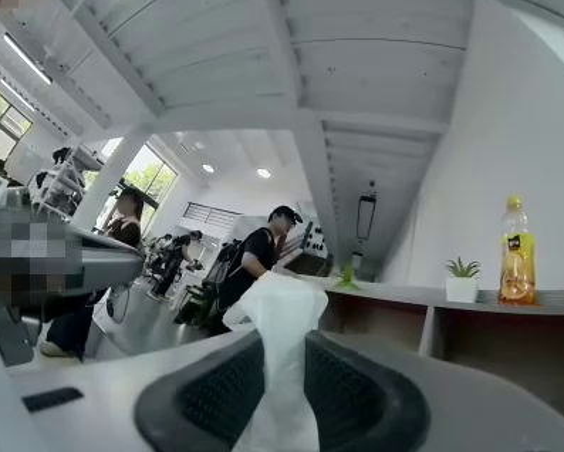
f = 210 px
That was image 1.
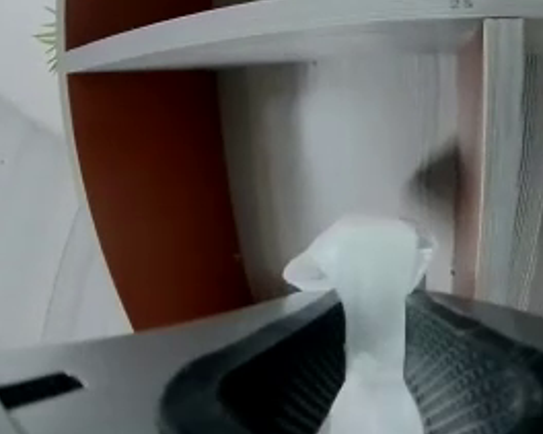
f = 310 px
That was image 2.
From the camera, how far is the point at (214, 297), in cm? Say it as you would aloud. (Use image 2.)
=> thirty centimetres
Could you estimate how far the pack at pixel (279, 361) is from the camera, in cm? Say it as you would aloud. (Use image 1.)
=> ten centimetres
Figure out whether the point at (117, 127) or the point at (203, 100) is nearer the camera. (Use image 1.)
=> the point at (203, 100)
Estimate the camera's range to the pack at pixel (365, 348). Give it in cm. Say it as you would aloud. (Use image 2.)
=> eleven centimetres
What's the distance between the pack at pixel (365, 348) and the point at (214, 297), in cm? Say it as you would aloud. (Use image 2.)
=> twenty-one centimetres
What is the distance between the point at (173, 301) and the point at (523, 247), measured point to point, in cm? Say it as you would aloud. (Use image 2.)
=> twenty-eight centimetres
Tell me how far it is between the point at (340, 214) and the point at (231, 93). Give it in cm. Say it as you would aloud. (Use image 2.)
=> fourteen centimetres
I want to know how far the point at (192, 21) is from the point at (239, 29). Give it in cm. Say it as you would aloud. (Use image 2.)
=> two centimetres
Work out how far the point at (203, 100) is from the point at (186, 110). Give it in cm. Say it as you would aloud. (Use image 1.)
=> thirty centimetres
